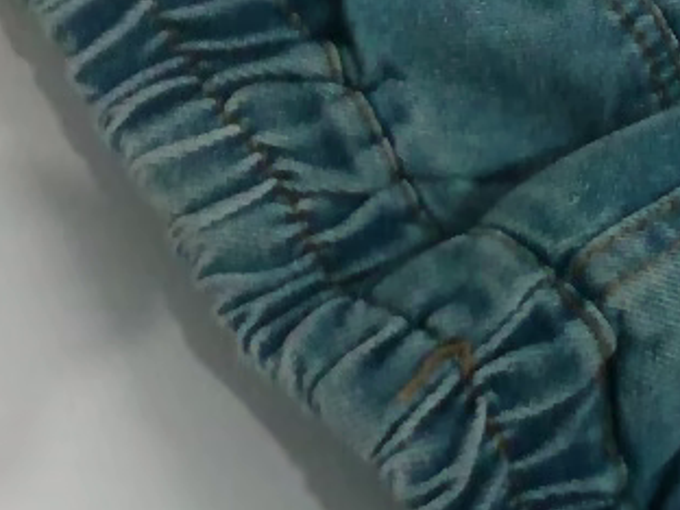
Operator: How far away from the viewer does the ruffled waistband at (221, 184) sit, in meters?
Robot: It's about 0.258 meters away.
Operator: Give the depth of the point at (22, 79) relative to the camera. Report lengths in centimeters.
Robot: Around 27.0 centimeters.
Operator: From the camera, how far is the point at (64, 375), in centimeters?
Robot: Looks like 25.7 centimeters.
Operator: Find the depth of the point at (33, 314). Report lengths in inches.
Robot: Around 10.2 inches.
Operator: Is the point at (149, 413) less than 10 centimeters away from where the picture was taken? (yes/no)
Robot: No
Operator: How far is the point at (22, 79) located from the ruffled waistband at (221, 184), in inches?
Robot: About 1.8 inches, straight-line.
